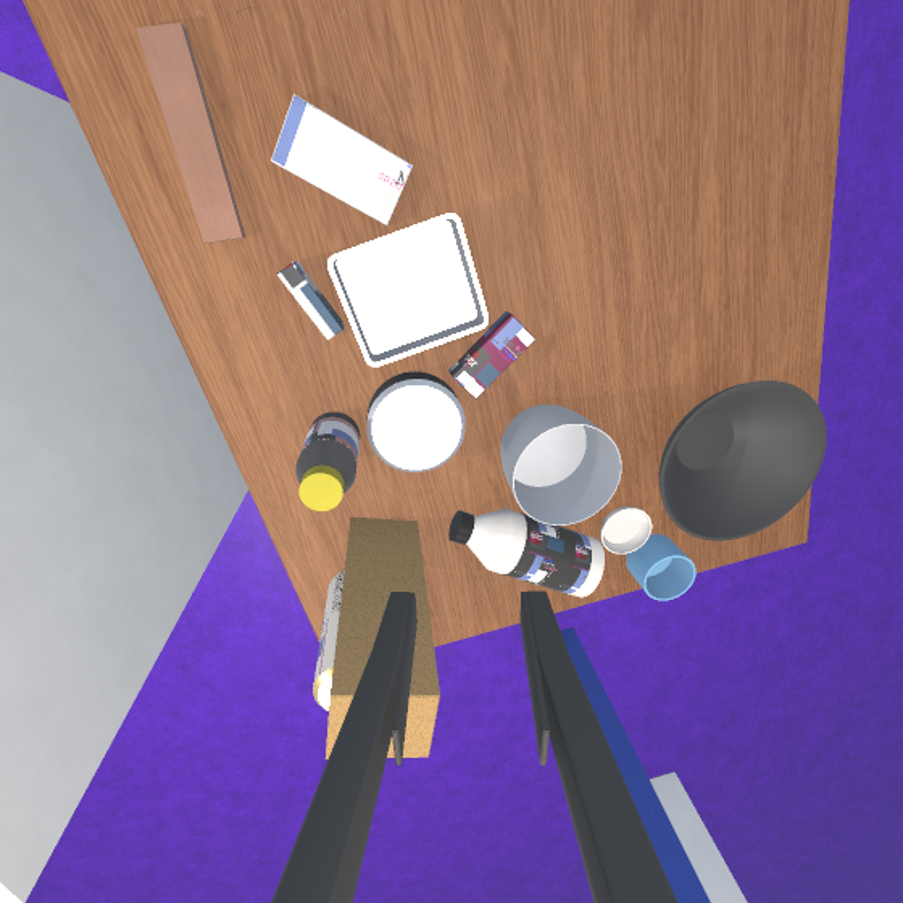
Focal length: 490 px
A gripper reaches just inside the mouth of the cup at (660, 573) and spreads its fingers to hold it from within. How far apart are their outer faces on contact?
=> 5.2 centimetres
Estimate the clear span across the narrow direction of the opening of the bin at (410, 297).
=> 8.0 centimetres
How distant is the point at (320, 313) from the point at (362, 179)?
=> 10.1 centimetres
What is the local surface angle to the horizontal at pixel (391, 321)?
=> 0°
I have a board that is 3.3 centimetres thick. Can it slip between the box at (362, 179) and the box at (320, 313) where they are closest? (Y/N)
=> Y
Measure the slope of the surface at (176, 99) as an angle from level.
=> 0°
